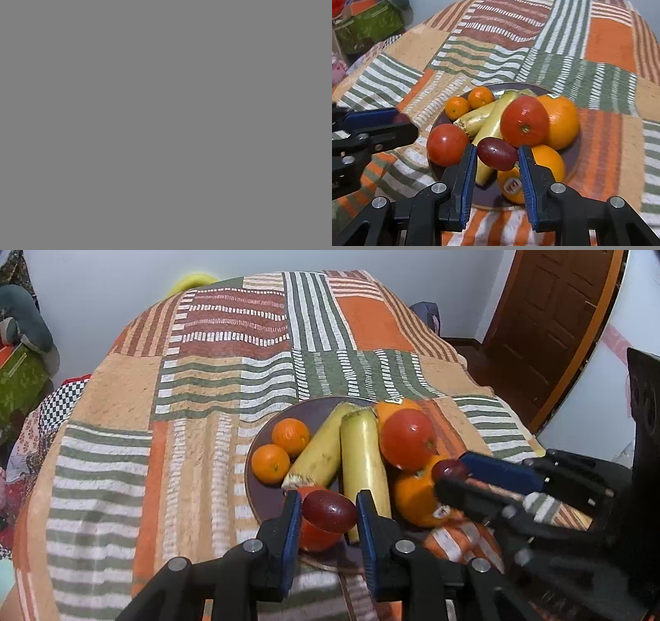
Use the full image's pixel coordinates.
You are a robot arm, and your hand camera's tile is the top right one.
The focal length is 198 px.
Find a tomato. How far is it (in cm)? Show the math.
Position in the image: (446, 144)
Edges: (436, 165), (456, 124)
Span in pixels = √((456 - 436)² + (165 - 124)²) = 46 px
Physical span ≈ 5.1 cm
Distance from the camera = focal length × physical span / span in pixels = 198 × 5.1 / 46 = 22.0 cm
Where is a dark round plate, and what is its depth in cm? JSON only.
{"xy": [575, 156], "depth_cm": 19.6}
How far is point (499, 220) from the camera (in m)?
0.161
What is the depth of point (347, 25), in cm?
105.9
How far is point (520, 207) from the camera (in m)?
0.169
